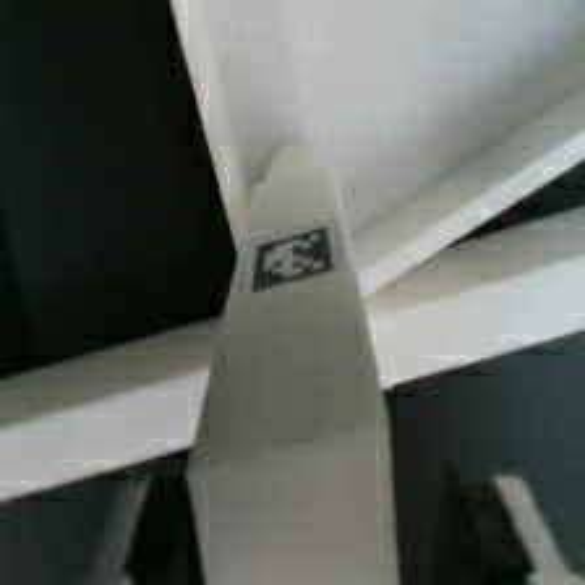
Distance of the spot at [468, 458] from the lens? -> Looks like 23.2 cm.
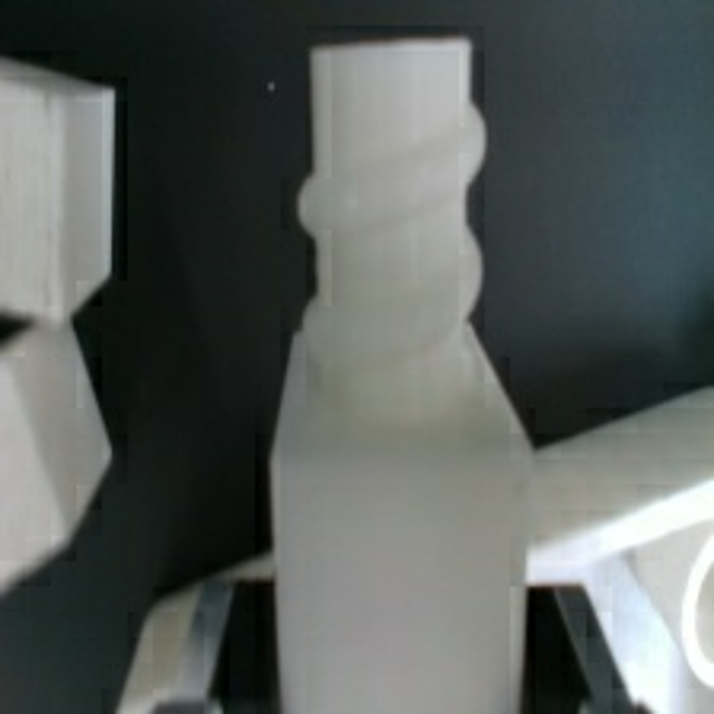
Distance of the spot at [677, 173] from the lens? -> Looks like 16.2 cm.
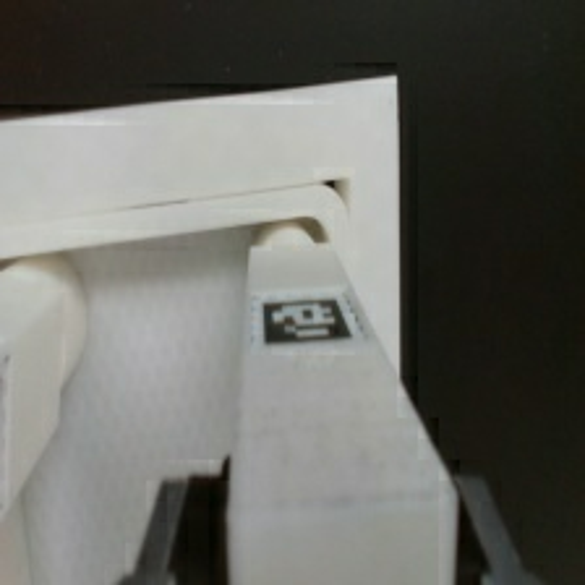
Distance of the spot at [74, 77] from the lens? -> Looks like 17.1 cm.
